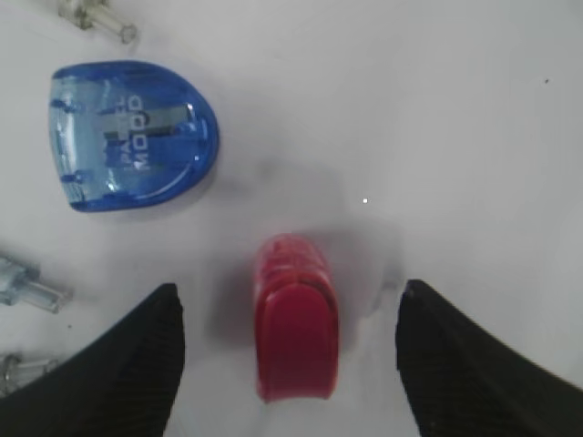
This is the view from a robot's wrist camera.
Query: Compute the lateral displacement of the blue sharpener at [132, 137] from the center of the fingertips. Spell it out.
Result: left by four centimetres
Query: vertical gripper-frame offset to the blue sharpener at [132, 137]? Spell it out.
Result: up by four centimetres
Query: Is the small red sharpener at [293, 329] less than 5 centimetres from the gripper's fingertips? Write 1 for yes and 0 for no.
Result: 1
